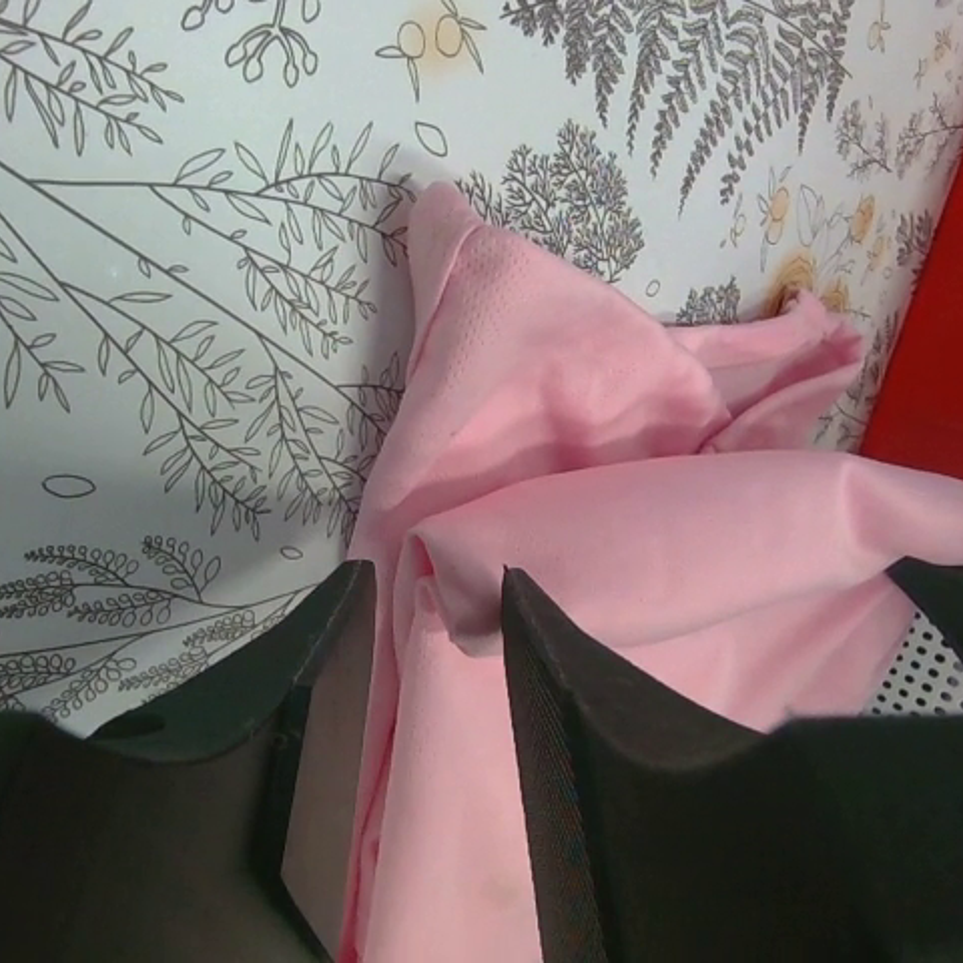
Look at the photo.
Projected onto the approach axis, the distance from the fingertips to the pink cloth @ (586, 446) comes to 52 millimetres.
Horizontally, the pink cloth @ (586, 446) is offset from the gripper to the right.
